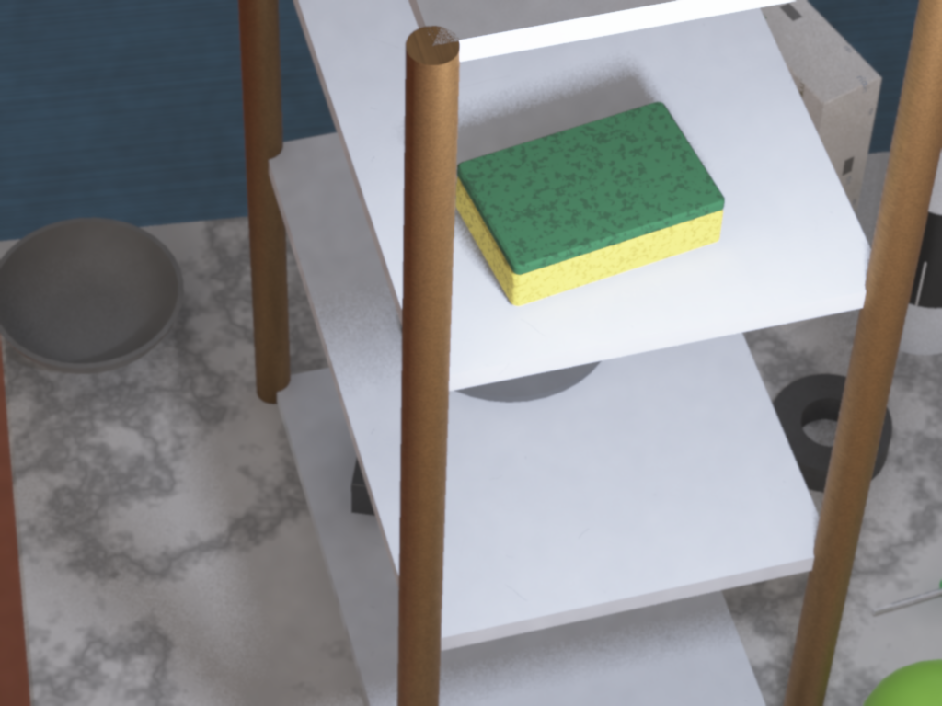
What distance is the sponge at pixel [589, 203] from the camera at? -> 1.23 metres.
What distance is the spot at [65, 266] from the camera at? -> 1.71 metres.
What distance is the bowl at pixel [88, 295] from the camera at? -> 1.71 metres.
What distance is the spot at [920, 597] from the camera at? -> 1.59 metres.
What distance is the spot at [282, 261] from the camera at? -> 1.59 metres.
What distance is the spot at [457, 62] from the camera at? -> 1.06 metres.
